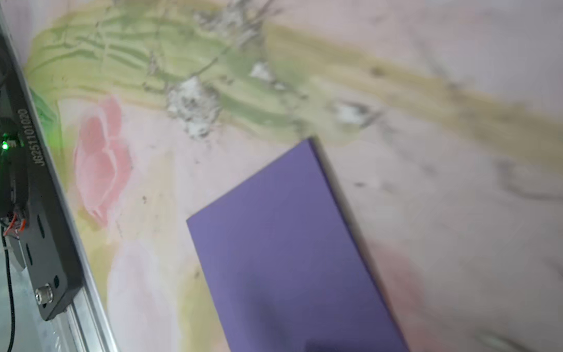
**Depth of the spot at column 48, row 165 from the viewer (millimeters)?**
207 millimeters

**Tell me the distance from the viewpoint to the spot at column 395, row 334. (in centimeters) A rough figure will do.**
8 centimeters

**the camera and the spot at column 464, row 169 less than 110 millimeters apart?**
yes

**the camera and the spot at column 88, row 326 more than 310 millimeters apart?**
no

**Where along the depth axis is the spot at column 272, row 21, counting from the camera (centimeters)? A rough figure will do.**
9 centimeters

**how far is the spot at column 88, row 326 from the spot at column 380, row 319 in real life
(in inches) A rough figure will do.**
7 inches

